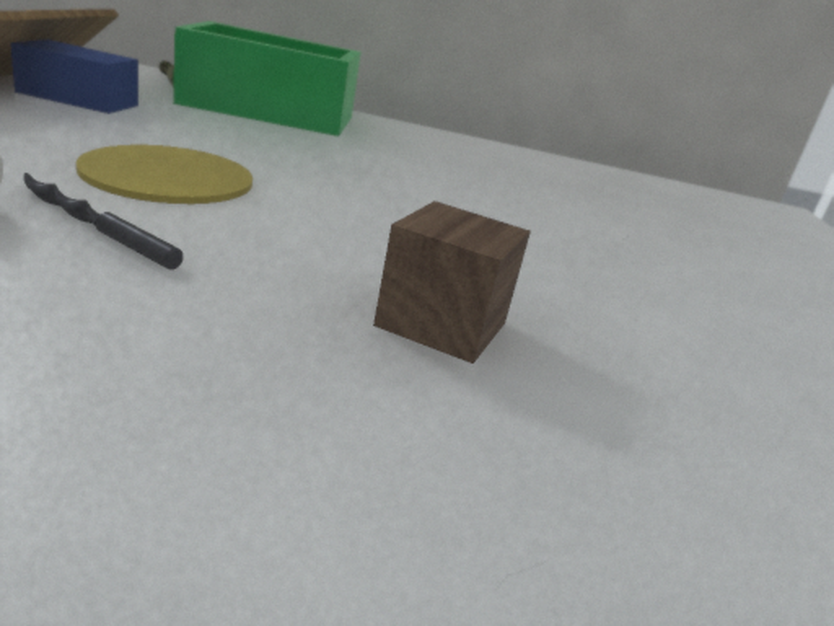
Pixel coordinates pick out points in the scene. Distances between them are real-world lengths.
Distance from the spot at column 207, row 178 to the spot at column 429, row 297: 0.187 m
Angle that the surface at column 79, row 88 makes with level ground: 90 deg
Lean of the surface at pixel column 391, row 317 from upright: 0 deg
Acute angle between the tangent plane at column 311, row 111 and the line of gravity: 0 deg
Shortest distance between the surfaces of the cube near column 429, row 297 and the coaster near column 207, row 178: 0.128 m
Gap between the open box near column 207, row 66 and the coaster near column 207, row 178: 0.129 m
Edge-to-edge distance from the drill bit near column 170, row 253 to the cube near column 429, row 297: 0.085 m
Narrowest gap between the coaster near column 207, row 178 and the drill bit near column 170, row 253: 0.024 m
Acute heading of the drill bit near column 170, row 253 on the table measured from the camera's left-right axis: 34 deg
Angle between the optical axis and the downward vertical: 64 deg
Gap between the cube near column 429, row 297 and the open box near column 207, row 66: 0.279 m
